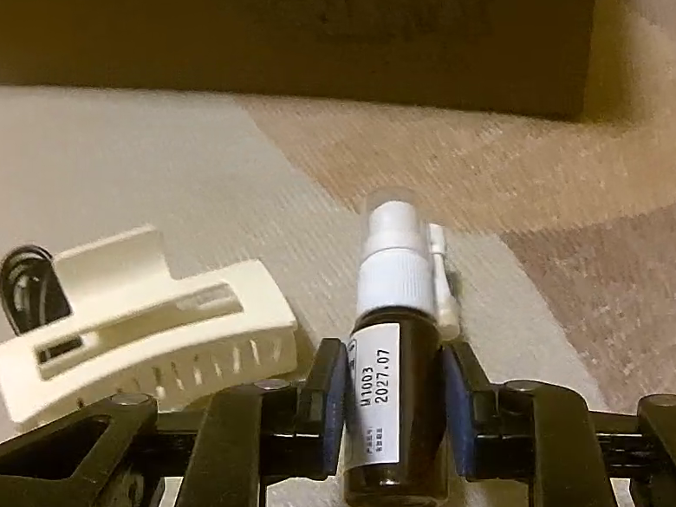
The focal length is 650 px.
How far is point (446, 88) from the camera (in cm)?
24.8
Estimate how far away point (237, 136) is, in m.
0.262
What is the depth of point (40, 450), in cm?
7.3
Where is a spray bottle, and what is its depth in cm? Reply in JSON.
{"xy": [398, 468], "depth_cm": 11.3}
